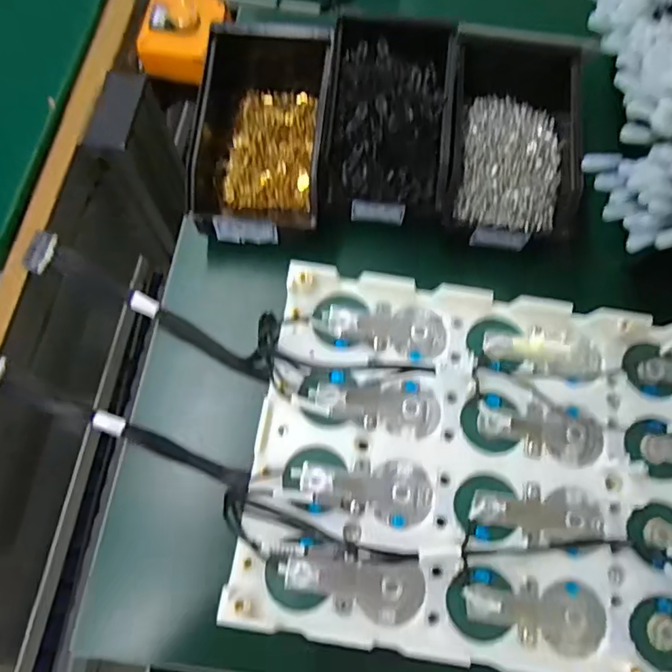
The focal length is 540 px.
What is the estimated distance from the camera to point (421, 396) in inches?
11.21

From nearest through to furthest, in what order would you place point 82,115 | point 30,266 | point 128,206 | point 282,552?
point 282,552 < point 30,266 < point 82,115 < point 128,206

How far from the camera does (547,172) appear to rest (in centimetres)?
45.0

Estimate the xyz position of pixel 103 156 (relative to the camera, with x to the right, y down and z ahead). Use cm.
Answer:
(-20.9, -16.1, 49.0)

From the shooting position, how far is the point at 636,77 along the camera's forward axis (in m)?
0.374

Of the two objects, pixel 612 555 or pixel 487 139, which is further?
pixel 487 139

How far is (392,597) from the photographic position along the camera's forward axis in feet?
0.823

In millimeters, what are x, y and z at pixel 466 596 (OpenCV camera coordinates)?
(60, 120, 250)

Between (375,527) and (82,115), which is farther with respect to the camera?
(82,115)

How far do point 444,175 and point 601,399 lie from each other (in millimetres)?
218

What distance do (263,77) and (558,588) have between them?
1.594ft

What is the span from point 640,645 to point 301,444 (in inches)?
7.08

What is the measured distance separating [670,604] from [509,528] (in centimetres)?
8.0

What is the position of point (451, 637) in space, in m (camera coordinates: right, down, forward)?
(0.052, 0.136, 0.246)

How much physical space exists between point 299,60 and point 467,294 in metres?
0.350

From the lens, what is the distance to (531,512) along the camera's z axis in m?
0.263

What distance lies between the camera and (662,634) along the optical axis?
0.250m

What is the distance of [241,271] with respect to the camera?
19.20 inches

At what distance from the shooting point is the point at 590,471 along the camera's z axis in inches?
10.76

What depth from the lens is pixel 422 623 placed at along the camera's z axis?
250mm

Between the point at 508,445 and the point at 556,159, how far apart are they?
0.284m

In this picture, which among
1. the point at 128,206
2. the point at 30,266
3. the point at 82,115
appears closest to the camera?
the point at 30,266

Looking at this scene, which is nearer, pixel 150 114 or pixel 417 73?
pixel 417 73
